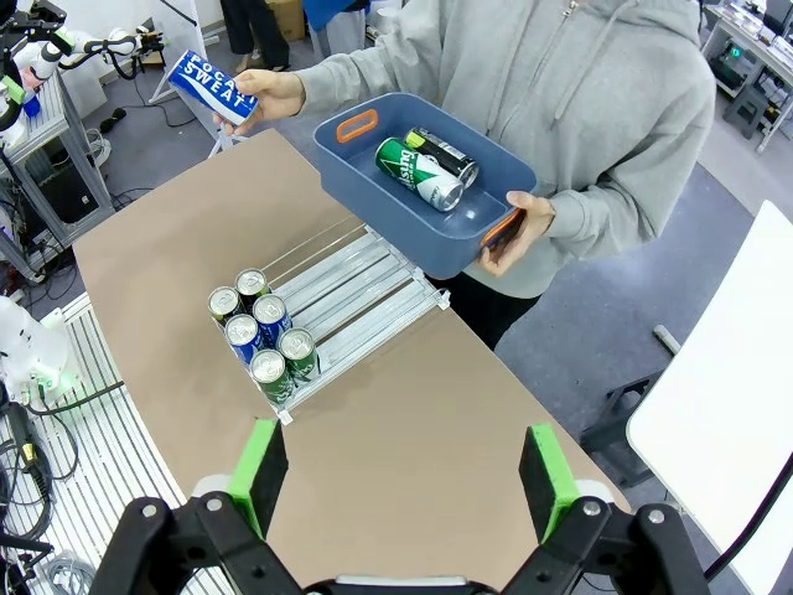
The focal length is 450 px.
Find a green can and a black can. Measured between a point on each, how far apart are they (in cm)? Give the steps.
Green can: pixel (419, 174), depth ≈ 60.0 cm
Black can: pixel (442, 154), depth ≈ 61.3 cm
Difference across the image ≈ 4.9 cm
Depth difference = 61.3 − 60.0 = 1.3 cm
Total distance = √(difference across the image² + depth difference²) = √(4.9² + 1.3²) = 5.1 cm
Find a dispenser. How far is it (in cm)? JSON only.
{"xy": [359, 280], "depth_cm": 86.1}
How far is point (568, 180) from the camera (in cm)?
60.9
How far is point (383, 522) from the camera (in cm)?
66.1
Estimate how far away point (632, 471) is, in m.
1.532
